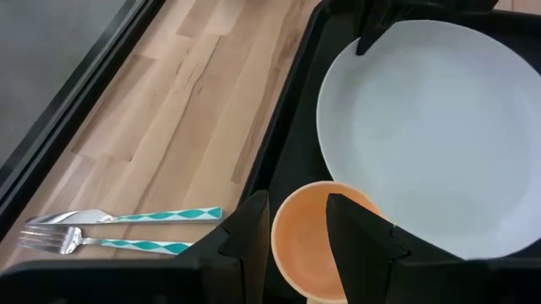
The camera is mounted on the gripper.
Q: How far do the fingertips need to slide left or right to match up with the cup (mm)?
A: right: 12 mm
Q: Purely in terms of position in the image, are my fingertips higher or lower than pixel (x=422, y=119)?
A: lower
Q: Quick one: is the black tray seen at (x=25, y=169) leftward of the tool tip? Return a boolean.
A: true
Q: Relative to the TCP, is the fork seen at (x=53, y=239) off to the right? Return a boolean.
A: false
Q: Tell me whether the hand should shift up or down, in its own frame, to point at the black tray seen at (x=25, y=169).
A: down
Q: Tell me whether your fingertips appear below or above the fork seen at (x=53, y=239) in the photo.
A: above
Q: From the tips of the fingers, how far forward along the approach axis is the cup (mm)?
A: approximately 95 mm
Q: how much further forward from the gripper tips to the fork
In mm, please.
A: approximately 153 mm
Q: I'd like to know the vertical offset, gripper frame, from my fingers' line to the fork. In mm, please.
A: down: 136 mm
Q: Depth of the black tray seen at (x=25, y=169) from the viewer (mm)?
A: approximately 327 mm
